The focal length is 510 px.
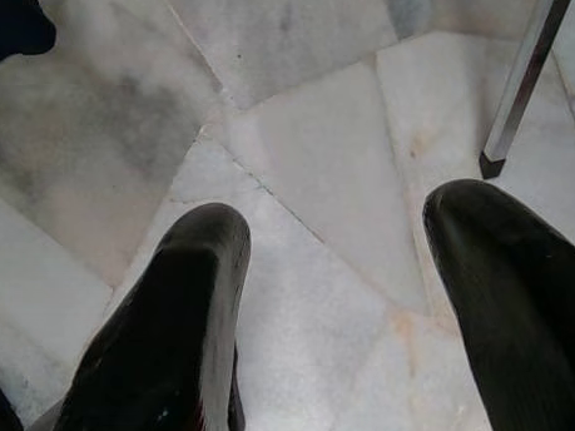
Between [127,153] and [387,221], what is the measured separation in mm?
333

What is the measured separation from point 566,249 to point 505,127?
56.2 cm

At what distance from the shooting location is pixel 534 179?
65.1 centimetres

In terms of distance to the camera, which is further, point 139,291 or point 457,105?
point 457,105

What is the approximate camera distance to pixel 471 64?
2.144 feet

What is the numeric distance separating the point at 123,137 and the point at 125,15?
155 millimetres

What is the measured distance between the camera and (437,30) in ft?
2.14

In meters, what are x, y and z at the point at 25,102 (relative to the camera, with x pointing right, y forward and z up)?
(-0.325, 0.614, 0.141)

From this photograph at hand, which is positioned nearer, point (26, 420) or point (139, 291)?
point (139, 291)

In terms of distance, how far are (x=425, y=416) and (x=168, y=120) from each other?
48.2 centimetres

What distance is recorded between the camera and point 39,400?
59.4cm

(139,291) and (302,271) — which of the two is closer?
(139,291)

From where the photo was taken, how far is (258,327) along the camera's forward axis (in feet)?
2.02

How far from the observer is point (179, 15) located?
634 mm

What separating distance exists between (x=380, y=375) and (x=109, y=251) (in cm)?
36.4

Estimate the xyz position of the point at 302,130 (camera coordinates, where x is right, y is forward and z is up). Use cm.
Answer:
(1.8, 63.5, 10.6)

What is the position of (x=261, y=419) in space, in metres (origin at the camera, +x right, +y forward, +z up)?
(-0.032, 0.610, -0.245)

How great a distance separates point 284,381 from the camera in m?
0.61

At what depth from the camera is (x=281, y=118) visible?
634 millimetres

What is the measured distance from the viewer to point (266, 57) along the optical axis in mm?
638

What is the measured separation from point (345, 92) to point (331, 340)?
30.8 centimetres
